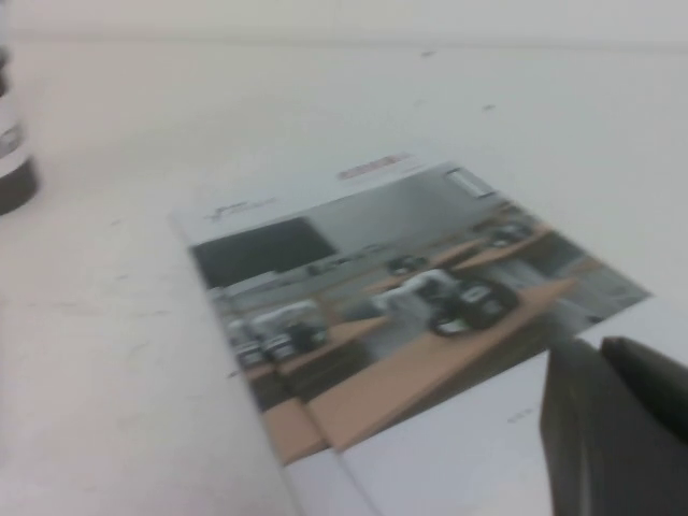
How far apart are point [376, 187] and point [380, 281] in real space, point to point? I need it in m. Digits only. 0.113
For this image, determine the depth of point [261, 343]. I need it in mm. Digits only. 369
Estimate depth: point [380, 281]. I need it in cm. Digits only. 41.2
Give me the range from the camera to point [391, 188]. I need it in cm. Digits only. 49.9
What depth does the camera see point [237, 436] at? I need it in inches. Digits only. 12.6
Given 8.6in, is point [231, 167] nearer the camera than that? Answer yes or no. No
